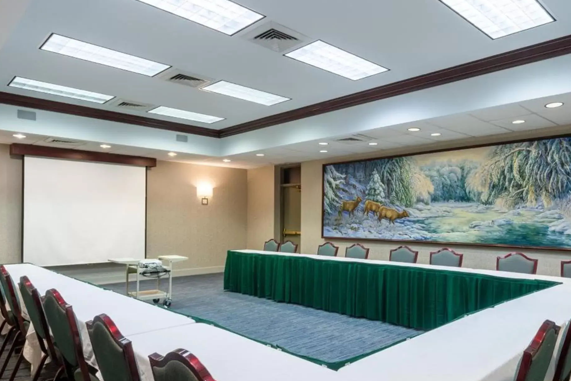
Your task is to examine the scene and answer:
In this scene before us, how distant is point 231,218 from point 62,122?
4562mm

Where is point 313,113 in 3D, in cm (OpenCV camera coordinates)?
(49, -120, 686)

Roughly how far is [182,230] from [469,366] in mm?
8906

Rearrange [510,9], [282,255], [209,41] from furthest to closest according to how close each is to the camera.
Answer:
[282,255] → [209,41] → [510,9]

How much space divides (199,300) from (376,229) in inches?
135

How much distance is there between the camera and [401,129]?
19.2 ft

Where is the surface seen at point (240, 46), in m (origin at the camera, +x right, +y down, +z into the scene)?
(-0.40, -1.40, 4.41)

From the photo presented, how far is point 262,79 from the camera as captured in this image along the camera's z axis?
5409mm

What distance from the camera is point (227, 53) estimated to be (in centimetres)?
460

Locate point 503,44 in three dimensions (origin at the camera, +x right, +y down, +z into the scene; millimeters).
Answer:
(2188, -1454, 4073)

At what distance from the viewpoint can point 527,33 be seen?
3.80 meters

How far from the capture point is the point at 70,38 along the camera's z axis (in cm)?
447

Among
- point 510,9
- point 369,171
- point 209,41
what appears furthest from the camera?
point 369,171

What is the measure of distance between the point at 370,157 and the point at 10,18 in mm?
5900

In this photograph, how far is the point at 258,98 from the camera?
6413mm

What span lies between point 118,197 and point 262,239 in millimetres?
3400

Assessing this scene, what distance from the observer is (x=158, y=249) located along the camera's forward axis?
9.60m

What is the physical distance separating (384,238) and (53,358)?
5.88 metres

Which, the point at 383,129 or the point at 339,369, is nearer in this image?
the point at 339,369

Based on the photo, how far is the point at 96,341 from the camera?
181 centimetres

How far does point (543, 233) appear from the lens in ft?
17.6

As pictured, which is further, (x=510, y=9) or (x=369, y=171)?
(x=369, y=171)

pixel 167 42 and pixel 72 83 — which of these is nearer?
pixel 167 42
